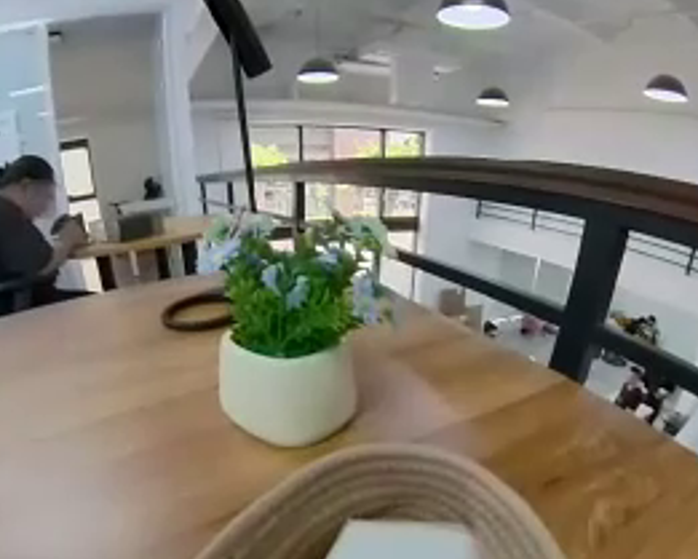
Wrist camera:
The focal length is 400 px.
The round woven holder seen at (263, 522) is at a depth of 0.146 m.
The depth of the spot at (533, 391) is 0.420 m.
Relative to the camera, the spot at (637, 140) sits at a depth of 4.855 m.
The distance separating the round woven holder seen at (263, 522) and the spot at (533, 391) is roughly 0.368 m.
